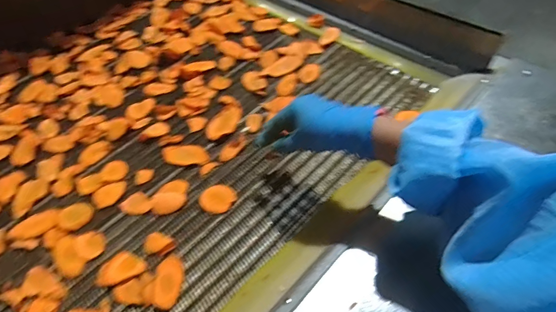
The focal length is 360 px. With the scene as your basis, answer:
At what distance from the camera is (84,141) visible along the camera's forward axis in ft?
2.07

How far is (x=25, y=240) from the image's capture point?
0.52 meters

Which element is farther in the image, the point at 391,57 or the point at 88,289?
the point at 391,57

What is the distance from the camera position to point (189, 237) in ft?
1.66

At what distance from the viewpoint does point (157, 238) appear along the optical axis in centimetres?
50.3

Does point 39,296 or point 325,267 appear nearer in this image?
point 325,267

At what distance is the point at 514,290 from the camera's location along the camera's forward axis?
0.27m

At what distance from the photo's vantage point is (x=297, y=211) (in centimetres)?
51.5

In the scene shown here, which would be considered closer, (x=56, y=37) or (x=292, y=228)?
(x=292, y=228)

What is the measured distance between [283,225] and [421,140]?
0.25 metres

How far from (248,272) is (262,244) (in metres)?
0.04

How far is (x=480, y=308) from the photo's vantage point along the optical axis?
0.29 metres

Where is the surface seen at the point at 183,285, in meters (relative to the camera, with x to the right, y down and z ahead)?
(-0.123, 0.168, 0.466)

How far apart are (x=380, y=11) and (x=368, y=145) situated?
523mm

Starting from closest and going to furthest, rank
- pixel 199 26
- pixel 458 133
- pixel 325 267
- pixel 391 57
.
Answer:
pixel 458 133 < pixel 325 267 < pixel 391 57 < pixel 199 26

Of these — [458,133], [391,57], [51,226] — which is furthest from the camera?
[391,57]

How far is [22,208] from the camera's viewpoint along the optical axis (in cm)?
55.0

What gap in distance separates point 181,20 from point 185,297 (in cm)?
65.1

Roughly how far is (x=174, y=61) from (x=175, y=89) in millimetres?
88

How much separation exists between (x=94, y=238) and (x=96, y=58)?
1.492 ft

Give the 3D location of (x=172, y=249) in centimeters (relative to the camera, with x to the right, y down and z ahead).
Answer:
(-14.5, 12.9, 49.7)

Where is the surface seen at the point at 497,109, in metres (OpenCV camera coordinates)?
(0.343, -0.072, 0.561)

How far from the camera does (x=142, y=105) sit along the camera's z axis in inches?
26.51
